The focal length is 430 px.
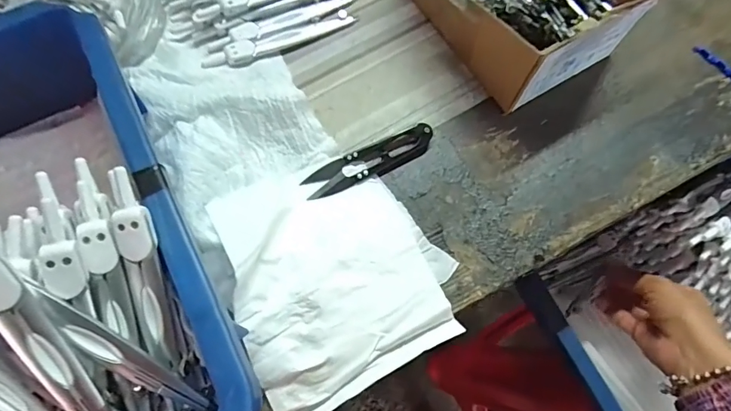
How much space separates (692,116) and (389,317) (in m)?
0.293

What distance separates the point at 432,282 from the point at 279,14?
0.251 metres

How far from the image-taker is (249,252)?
10.46 inches

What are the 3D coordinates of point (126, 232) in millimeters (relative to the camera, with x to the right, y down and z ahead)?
(-109, 12, 197)

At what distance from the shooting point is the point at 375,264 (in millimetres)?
294

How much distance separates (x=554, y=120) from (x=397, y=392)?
677mm

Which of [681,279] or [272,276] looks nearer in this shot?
[272,276]

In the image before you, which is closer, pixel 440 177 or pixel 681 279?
pixel 440 177

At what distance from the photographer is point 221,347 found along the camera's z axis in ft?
0.617

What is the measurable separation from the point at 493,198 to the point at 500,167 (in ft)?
0.088

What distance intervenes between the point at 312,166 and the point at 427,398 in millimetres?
685

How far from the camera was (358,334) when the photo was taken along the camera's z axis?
0.281 metres

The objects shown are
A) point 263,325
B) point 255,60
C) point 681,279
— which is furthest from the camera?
point 681,279

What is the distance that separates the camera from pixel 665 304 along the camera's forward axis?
1.170ft

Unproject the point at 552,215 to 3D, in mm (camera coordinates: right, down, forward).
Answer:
(137, 8, 317)

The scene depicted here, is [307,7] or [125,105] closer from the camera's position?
[125,105]

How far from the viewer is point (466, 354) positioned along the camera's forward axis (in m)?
0.744

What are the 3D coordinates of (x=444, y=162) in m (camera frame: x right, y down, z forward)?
(0.060, -0.033, 0.330)

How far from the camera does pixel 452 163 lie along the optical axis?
1.084 ft

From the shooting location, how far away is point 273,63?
35.5 centimetres

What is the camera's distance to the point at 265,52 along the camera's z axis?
0.355 meters

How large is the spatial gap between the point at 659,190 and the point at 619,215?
3.9cm

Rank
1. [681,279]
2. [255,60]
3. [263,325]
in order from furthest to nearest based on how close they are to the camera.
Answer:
[681,279] > [255,60] > [263,325]
